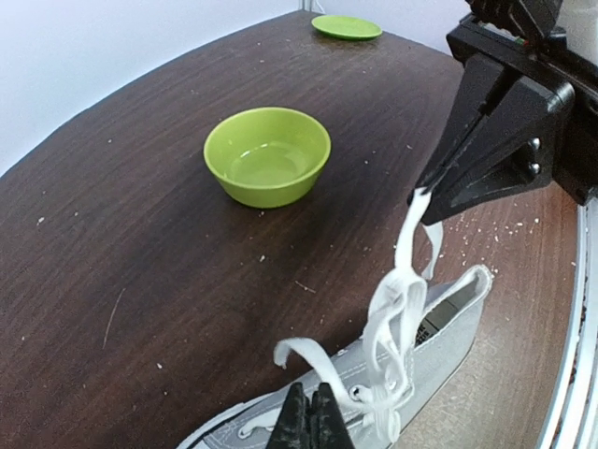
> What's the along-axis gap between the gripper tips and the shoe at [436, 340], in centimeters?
about 7.7cm
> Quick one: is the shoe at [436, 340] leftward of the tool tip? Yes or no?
no
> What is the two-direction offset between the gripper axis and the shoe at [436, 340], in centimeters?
8.2cm to the right; 5.2cm down
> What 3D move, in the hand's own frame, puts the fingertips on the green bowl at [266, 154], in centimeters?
4.5cm to the left; 3.2cm up; 25.5cm forward
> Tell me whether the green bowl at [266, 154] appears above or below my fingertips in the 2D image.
above
